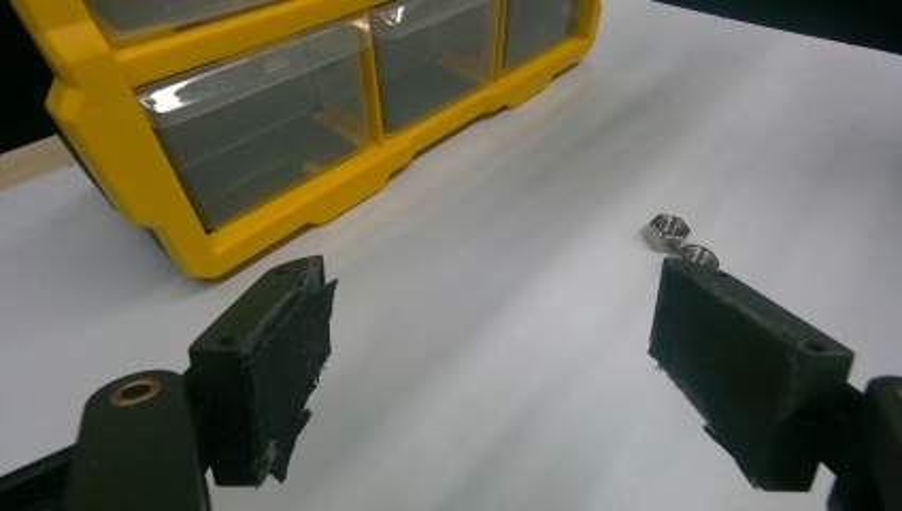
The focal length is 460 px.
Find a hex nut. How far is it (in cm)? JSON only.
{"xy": [664, 233], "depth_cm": 26.9}
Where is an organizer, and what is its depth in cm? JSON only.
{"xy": [245, 118], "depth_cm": 22.2}
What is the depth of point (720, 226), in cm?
28.6
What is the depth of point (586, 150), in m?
0.340
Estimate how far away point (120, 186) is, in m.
0.184
